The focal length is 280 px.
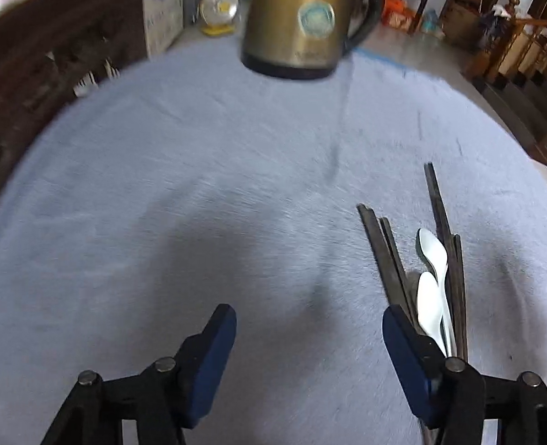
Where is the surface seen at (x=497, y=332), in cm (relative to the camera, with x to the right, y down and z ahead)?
(22.3, 11.0, 19.9)

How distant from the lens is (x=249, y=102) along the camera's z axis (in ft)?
1.146

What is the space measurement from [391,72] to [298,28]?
0.237 m

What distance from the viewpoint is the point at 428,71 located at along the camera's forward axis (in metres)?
2.052

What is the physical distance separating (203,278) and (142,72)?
386mm

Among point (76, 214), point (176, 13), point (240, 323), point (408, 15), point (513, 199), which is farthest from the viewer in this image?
point (408, 15)

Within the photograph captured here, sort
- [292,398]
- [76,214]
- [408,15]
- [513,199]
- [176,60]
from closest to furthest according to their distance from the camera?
[292,398] < [76,214] < [513,199] < [176,60] < [408,15]

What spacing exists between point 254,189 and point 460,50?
4.754 metres

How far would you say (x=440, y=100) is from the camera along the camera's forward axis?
0.442 m

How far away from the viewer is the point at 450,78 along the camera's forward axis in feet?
6.891

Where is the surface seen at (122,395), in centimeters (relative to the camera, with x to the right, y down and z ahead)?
(-4.7, 5.0, 6.4)

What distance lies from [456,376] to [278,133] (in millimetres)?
301

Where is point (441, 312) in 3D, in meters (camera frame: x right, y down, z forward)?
(0.146, 0.078, 0.205)

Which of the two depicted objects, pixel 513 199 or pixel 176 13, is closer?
pixel 513 199

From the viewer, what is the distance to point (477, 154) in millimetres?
358

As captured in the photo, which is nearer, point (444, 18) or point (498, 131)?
point (498, 131)

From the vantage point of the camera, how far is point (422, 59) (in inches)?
88.14

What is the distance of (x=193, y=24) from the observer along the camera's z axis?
81.19 inches

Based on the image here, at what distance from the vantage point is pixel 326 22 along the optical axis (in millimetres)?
343

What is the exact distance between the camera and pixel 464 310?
0.681 feet

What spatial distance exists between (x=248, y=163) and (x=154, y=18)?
172.8 cm

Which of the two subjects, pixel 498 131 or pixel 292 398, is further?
pixel 498 131

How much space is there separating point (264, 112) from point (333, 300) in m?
0.245
